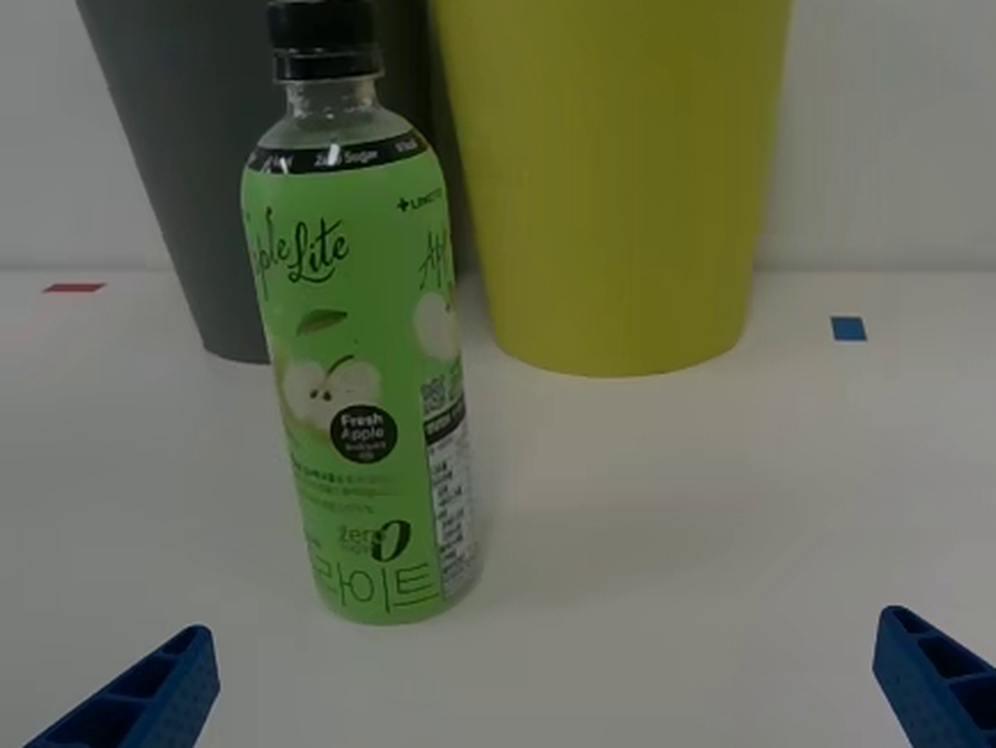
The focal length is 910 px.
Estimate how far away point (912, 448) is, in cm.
41.7
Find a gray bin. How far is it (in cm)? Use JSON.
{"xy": [198, 108], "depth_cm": 45.7}
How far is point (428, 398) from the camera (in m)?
0.289
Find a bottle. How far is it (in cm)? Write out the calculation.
Position in the image: (363, 336)
Endpoints: (262, 325), (454, 293)
Size in the image = √((454 − 262)² + (325 − 293)²) = 195 px
True size ≈ 6.0 cm
Distance from the camera = focal length × true size ÷ size in the image = 910 × 6.0 ÷ 195 = 28.0 cm
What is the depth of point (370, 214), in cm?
25.7
